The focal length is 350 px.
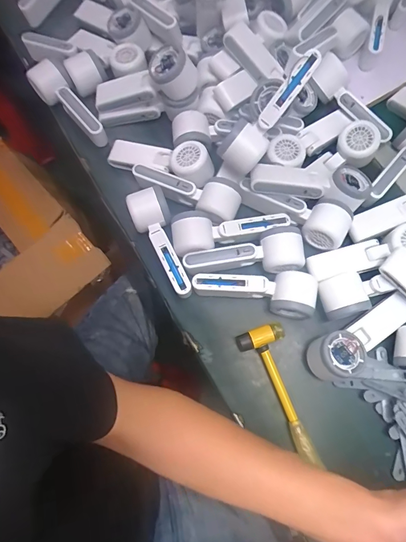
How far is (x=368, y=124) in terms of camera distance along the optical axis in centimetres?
50.8

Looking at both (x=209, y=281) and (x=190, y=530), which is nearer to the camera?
(x=209, y=281)

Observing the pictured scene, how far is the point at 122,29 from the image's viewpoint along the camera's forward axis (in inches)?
21.90

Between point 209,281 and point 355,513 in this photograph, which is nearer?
point 355,513

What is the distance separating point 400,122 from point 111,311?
0.620 metres

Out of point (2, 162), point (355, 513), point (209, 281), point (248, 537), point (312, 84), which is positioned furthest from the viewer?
point (2, 162)

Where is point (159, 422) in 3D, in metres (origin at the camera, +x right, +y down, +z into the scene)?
(-0.043, 0.152, 0.355)

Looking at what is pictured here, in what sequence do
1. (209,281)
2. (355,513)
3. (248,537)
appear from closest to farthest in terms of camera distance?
(355,513), (209,281), (248,537)

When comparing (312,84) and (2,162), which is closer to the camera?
(312,84)

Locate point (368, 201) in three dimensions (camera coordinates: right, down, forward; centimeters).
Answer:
(24.2, -10.1, 51.5)

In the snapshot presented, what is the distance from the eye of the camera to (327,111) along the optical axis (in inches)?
22.02

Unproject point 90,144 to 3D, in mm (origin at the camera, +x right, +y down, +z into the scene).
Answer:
(-186, -210, 585)

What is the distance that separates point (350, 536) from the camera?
31.9cm

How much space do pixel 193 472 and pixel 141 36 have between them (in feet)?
2.019

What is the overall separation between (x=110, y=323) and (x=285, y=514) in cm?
45.3

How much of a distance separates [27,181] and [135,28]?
396 millimetres

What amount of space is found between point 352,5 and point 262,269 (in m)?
0.433

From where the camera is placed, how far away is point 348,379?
0.475 m

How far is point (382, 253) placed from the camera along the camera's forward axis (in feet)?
1.618

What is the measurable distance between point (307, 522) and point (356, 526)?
0.043m

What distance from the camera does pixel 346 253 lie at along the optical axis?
50.3 centimetres

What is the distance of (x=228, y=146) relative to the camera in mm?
480

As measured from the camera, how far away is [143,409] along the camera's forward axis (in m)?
0.359
